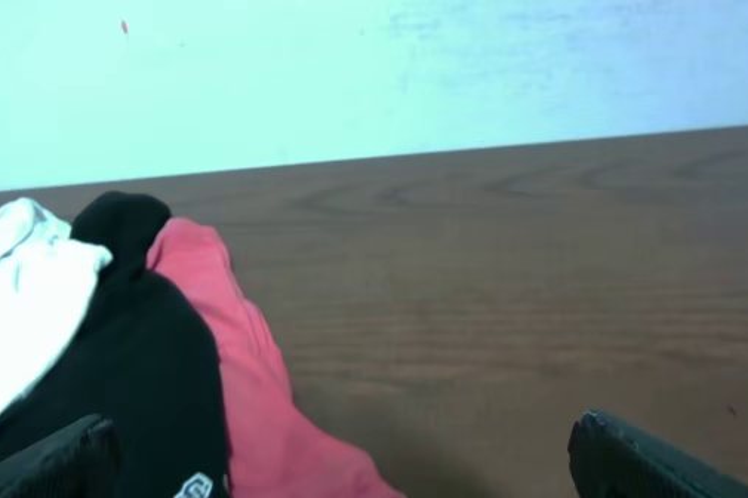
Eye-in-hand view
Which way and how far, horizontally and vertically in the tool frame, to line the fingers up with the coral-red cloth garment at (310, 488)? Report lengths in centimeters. left 1.7 centimeters / down 13.1 centimeters
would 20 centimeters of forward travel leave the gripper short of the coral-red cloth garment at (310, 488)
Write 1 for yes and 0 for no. 0
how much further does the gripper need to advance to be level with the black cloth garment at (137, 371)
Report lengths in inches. 6.7 inches
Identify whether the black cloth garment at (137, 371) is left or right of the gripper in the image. left
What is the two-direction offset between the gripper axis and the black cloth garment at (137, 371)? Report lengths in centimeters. left 13.1 centimeters / down 11.9 centimeters
